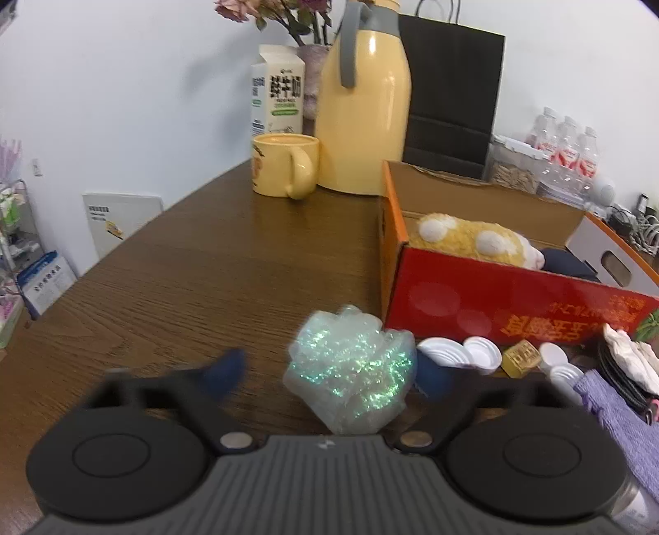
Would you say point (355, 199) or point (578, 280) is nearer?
point (578, 280)

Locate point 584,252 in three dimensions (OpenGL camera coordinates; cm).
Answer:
(36.8, 3.3, -32.7)

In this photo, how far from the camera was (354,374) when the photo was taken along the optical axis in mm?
124

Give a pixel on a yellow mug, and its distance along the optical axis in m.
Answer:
[286, 171], 0.383 m

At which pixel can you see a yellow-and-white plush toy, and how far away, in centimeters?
(470, 239), 21.3 centimeters

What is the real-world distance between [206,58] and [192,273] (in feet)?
2.092

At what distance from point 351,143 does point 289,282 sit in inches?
9.74

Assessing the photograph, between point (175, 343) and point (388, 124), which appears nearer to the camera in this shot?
point (175, 343)

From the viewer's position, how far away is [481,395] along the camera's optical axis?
78mm

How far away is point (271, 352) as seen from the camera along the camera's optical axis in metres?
0.189

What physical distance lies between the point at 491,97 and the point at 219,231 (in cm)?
49.9

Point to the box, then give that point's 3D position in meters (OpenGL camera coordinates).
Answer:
[515, 301], at (0.123, -0.017, -0.175)

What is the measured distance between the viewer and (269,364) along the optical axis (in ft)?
0.595

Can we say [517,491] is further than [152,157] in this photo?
No

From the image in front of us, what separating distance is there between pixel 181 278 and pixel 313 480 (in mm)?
237

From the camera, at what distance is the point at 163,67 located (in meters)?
0.589

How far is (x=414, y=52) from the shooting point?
426mm

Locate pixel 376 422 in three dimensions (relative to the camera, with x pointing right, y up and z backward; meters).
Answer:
(0.021, -0.066, -0.125)

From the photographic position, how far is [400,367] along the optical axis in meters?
0.126

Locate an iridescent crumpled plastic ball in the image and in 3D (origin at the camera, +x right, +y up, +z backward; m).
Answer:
(350,368), at (0.010, -0.039, -0.125)

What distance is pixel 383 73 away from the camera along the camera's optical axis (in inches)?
13.58

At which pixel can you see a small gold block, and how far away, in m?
[523,358], 0.179 m
